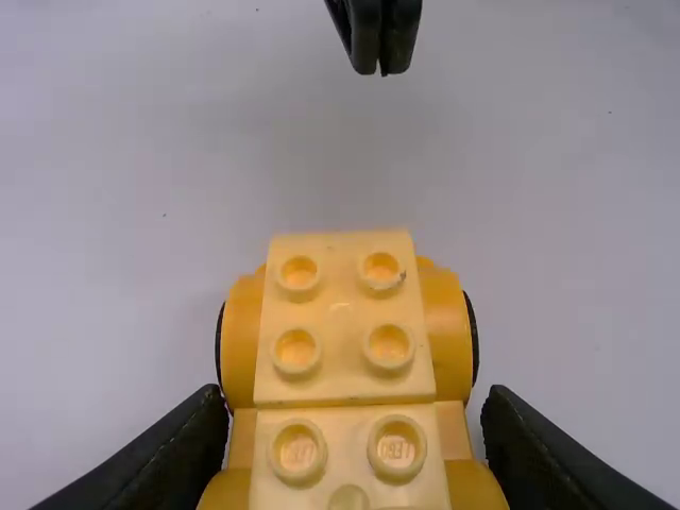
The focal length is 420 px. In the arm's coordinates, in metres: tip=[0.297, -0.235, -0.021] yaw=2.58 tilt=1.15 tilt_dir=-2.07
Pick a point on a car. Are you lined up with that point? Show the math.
Car: pixel (345, 320)
Where the gripper would land if it went straight down: (351, 409)
Offset right in the image ≈ 0.002 m
Offset up in the image ≈ 0.010 m
Image right, in the arm's axes = (cos(yaw), sin(yaw)) = (cos(2.58), sin(2.58)) = (-0.846, 0.533)
Image up, in the arm's axes = (-sin(yaw), cos(yaw)) = (-0.533, -0.846)
Move = offset right * image right + offset up * image up = 0.002 * (-0.846, 0.533) + 0.010 * (-0.533, -0.846) = (-0.007, -0.007) m
New position = tip + move = (0.297, -0.235) + (-0.007, -0.007) = (0.290, -0.242) m
Distance to move = sqrt((-0.007)^2 + (-0.007)^2) = 0.010 m
Lined up (within 0.02 m)? 0.010 < 0.02, so yes
